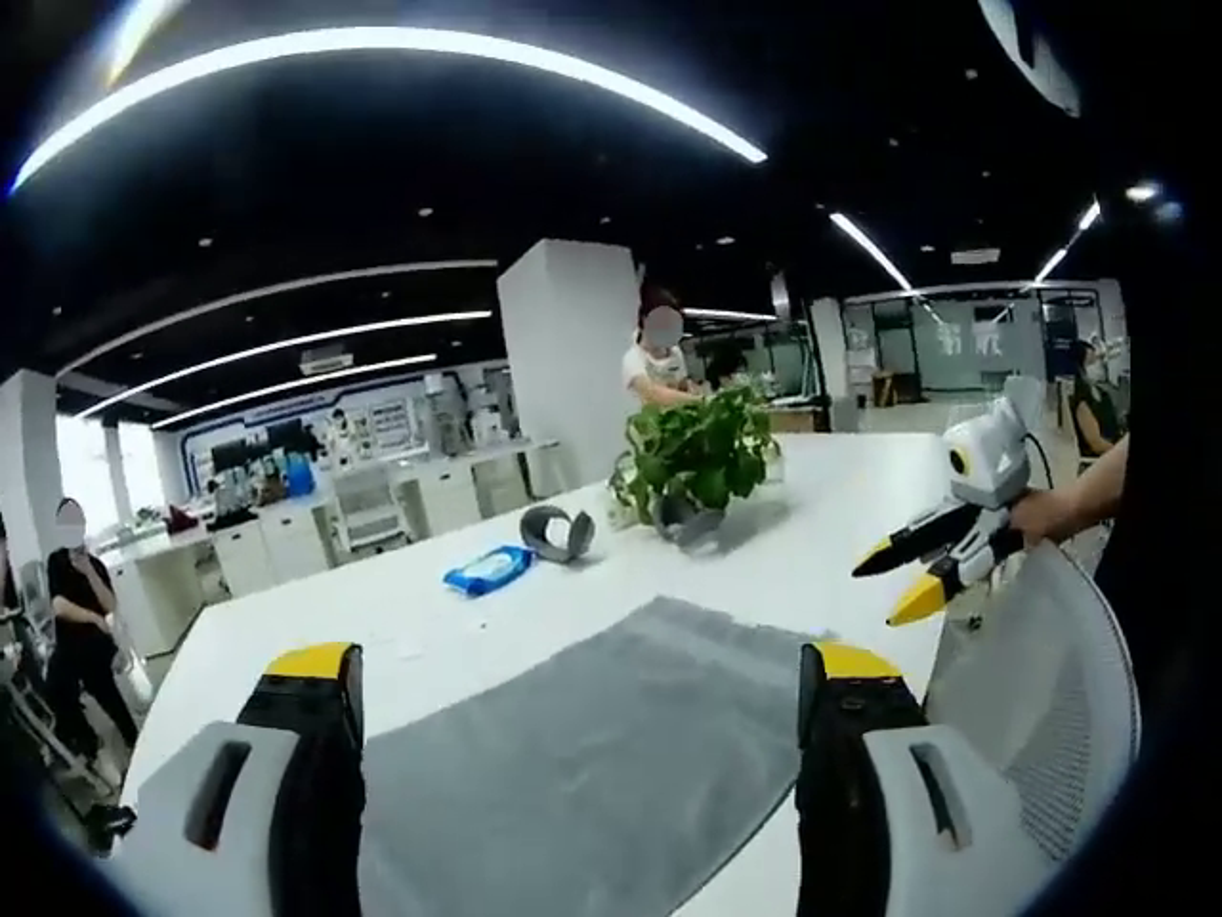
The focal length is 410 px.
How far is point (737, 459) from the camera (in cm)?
79.9
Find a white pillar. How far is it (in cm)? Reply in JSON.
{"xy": [569, 295], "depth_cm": 347.5}
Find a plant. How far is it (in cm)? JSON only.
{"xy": [701, 449], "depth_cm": 78.9}
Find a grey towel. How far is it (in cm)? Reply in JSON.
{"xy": [592, 788], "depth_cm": 27.4}
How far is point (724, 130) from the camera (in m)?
1.691
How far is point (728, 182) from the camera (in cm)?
270.7
